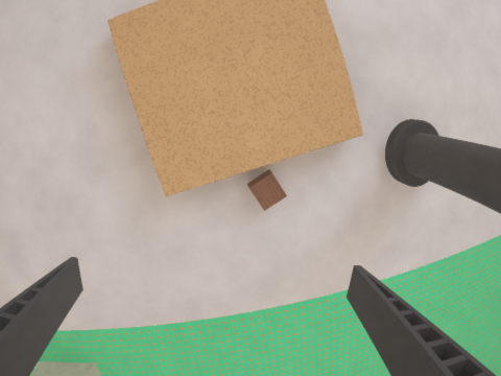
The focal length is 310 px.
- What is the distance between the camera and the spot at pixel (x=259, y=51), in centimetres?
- From the viewpoint of this photo, the spot at pixel (x=259, y=51) is 30.0 centimetres away.
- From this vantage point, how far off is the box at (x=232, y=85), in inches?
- Measured from the camera, the box at (x=232, y=85) is 12.0 inches away.
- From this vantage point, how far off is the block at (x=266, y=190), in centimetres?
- The block at (x=266, y=190) has a depth from the camera of 35.3 centimetres.
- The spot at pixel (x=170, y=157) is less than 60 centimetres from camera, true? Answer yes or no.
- yes
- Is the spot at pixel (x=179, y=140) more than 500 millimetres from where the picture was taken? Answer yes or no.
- no
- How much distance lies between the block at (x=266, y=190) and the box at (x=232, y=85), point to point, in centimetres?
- The actual distance between the block at (x=266, y=190) and the box at (x=232, y=85) is close to 12.4 centimetres.
